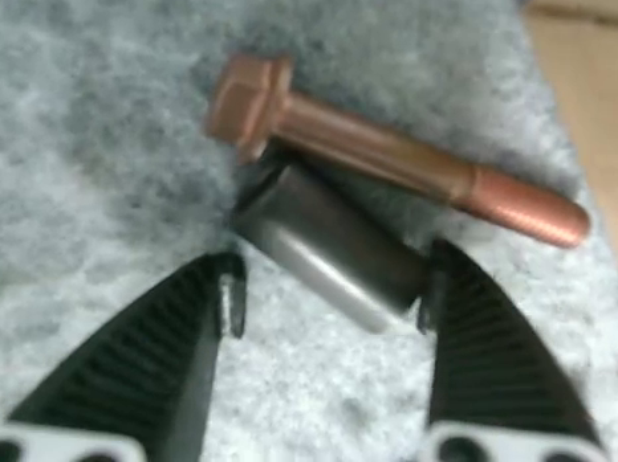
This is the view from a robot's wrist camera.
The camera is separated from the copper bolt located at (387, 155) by 9.5cm.
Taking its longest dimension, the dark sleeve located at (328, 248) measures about 3.3cm.
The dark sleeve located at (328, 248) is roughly 1.5cm across.
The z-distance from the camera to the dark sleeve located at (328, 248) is 9.6cm.
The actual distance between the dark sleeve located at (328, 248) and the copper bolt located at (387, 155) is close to 1.8cm.
